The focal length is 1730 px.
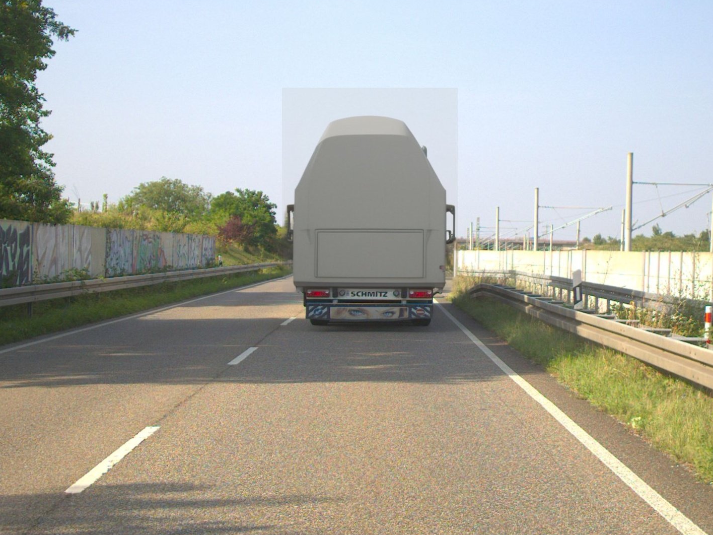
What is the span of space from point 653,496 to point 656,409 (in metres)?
4.71

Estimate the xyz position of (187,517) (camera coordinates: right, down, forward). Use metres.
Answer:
(-0.95, 1.39, 9.71)

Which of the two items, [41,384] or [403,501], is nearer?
[403,501]

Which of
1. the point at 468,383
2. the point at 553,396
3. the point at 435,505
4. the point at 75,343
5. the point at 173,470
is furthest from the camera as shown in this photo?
the point at 75,343

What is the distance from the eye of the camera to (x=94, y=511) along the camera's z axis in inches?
386

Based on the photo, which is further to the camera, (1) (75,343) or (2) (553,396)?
(1) (75,343)

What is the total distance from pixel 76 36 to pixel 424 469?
67.4ft

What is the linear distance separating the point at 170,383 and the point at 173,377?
97 centimetres

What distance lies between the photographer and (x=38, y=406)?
16.2 meters

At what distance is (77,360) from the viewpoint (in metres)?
22.9

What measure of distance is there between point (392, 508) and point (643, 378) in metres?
8.03

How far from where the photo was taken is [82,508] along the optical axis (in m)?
9.88

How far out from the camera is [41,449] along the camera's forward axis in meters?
12.8

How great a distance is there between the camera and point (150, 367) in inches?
855

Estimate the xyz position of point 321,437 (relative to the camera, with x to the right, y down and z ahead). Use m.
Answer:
(-0.28, 1.36, 13.85)

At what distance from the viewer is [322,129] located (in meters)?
30.6

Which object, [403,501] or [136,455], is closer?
[403,501]

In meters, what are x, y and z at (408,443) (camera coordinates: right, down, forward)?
(0.40, 1.37, 13.46)

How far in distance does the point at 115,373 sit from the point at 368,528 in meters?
11.7

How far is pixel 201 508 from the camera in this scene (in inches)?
394

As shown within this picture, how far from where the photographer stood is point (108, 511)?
980 cm

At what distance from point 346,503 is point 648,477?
238 cm

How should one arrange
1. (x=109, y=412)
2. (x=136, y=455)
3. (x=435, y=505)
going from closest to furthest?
1. (x=435, y=505)
2. (x=136, y=455)
3. (x=109, y=412)
